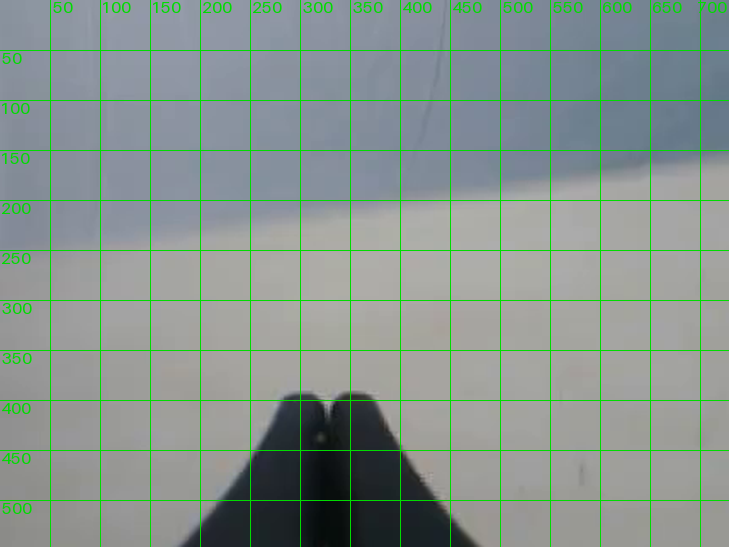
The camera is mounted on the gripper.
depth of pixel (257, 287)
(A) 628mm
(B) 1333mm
A
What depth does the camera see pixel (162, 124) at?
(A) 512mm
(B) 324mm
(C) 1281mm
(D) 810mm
D
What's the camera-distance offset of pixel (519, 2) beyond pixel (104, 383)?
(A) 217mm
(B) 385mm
A
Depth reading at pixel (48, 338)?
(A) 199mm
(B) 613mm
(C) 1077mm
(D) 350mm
B
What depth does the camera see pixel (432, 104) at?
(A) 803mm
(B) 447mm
A
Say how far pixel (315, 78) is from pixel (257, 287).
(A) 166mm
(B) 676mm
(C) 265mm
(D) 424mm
C
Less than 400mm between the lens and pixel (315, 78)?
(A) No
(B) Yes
A
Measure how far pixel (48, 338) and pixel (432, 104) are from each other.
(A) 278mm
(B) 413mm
B
